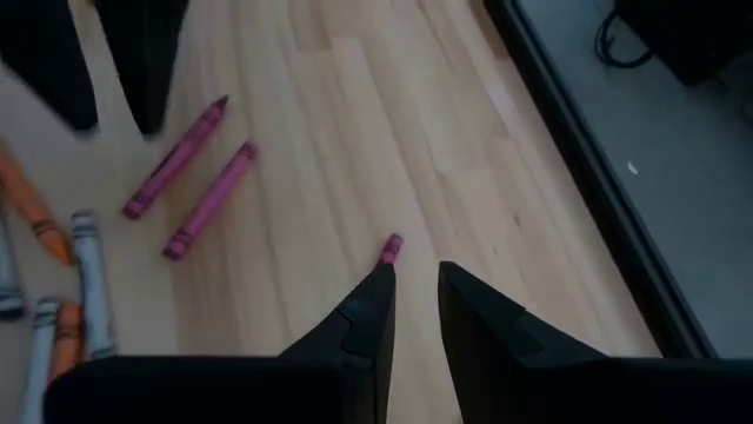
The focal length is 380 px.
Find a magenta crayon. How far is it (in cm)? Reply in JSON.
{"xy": [200, 131], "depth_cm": 22.0}
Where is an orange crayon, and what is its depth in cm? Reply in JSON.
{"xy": [19, 190], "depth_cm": 18.2}
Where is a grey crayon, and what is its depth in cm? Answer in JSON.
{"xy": [87, 246], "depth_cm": 17.9}
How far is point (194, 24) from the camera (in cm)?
25.6
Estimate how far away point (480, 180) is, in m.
0.26
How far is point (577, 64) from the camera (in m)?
1.70
